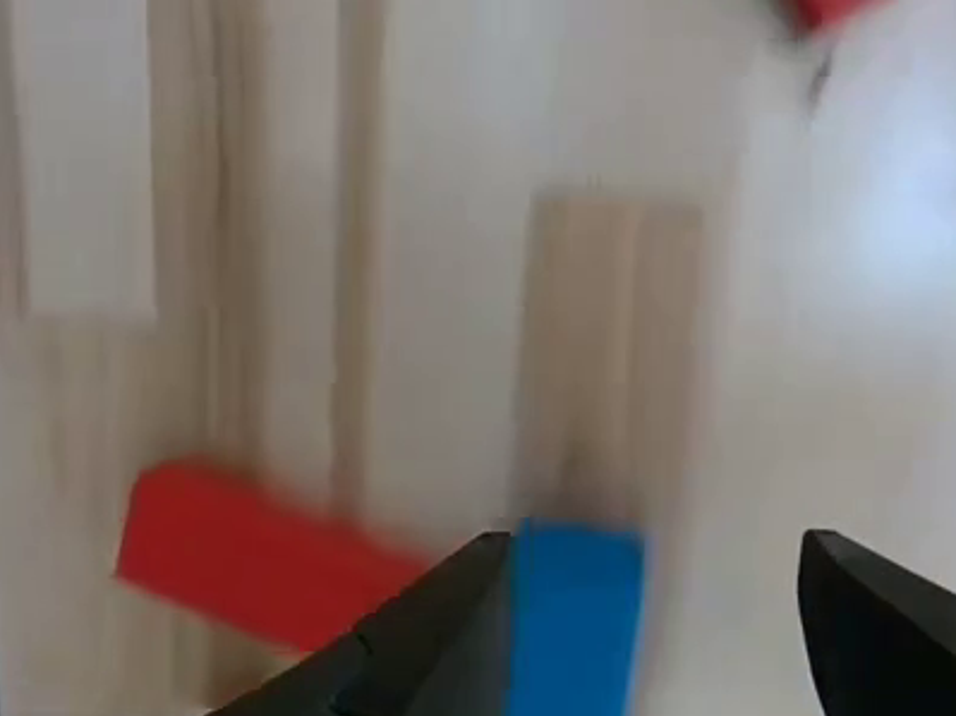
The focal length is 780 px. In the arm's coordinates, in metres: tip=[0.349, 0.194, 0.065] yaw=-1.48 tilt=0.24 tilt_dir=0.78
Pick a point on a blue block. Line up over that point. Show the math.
Blue block: pixel (576, 563)
Where the gripper would land: (674, 470)
Gap right in the image ≈ -0.020 m
Gap up in the image ≈ -0.016 m
Image right, in the arm's axes = (cos(yaw), sin(yaw)) = (cos(-1.48), sin(-1.48)) = (0.091, -0.996)
Image up, in the arm's axes = (-sin(yaw), cos(yaw)) = (0.996, 0.091)
Move = gap right × image right + gap up × image up = -0.020 × (0.091, -0.996) + (-0.016) × (0.996, 0.091) = (-0.018, 0.018) m
New position = tip + move = (0.349, 0.194) + (-0.018, 0.018) = (0.331, 0.212) m
Length of the move = √((-0.018)² + 0.018²) = 0.025 m
Lined up before the move (within 0.02 m)? 0.025 ≥ 0.02, so no
